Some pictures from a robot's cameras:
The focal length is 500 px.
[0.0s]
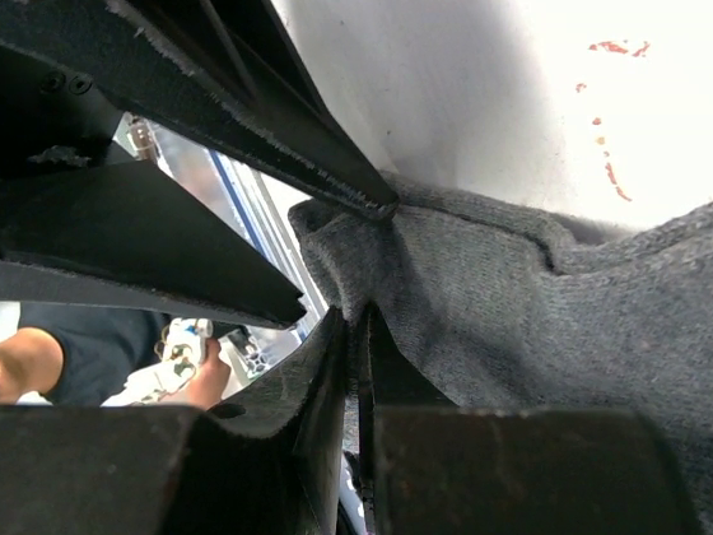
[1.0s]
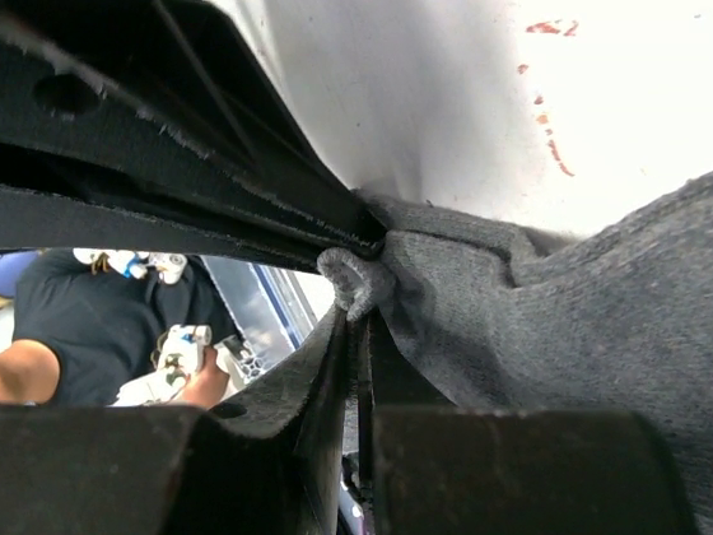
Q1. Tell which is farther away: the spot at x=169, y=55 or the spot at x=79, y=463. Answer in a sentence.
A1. Seen from the camera, of the spot at x=169, y=55 and the spot at x=79, y=463 the further one is the spot at x=169, y=55.

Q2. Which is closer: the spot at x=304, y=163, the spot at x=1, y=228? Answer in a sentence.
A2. Comparing how far the spot at x=304, y=163 and the spot at x=1, y=228 are from the camera, the nearer is the spot at x=1, y=228.

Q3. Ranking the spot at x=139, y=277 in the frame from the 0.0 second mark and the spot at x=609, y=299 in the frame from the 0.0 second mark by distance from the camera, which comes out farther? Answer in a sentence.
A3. When the spot at x=139, y=277 in the frame from the 0.0 second mark and the spot at x=609, y=299 in the frame from the 0.0 second mark are compared by camera distance, the farther is the spot at x=139, y=277 in the frame from the 0.0 second mark.

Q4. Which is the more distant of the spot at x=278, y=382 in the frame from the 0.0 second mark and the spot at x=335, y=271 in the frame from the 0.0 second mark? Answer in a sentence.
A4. Between the spot at x=278, y=382 in the frame from the 0.0 second mark and the spot at x=335, y=271 in the frame from the 0.0 second mark, the one lying at greater depth is the spot at x=335, y=271 in the frame from the 0.0 second mark.

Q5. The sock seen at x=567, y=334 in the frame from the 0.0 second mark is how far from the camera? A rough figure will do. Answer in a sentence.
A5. Seen from the camera, the sock seen at x=567, y=334 in the frame from the 0.0 second mark lies at a depth of 3 in.

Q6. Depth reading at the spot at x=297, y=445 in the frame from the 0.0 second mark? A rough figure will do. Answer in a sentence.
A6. The depth of the spot at x=297, y=445 in the frame from the 0.0 second mark is 3 in.

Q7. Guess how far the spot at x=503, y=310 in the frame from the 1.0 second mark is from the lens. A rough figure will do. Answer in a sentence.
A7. In camera coordinates, the spot at x=503, y=310 in the frame from the 1.0 second mark has a depth of 4 in.

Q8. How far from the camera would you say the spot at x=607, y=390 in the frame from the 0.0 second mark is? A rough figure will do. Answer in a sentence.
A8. The range from the camera to the spot at x=607, y=390 in the frame from the 0.0 second mark is 3 in.

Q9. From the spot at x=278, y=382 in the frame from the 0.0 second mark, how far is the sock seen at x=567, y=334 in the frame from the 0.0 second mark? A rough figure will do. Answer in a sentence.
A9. Between the spot at x=278, y=382 in the frame from the 0.0 second mark and the sock seen at x=567, y=334 in the frame from the 0.0 second mark, the distance is 2 in.

